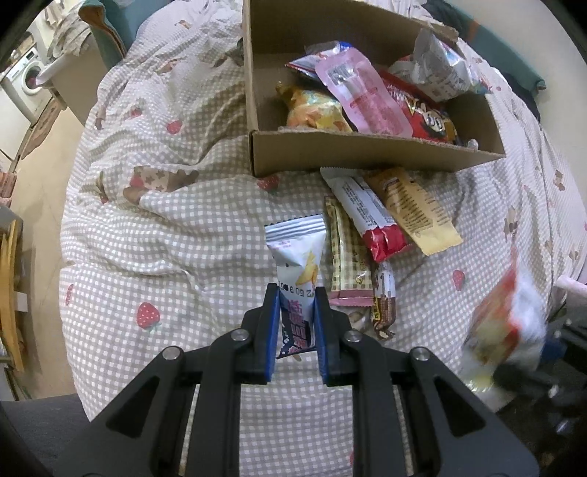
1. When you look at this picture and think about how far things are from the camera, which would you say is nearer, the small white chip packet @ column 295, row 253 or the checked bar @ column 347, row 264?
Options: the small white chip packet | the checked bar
the small white chip packet
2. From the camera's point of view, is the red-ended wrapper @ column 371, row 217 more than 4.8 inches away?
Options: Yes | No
Yes
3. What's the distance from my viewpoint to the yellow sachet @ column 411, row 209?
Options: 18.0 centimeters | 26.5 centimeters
18.0 centimeters
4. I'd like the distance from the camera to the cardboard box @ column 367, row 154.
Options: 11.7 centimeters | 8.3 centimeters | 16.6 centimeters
16.6 centimeters
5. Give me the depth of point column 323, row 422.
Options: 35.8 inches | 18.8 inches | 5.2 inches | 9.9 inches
5.2 inches
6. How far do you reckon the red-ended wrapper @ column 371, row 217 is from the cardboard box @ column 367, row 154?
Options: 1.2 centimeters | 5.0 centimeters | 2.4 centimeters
5.0 centimeters
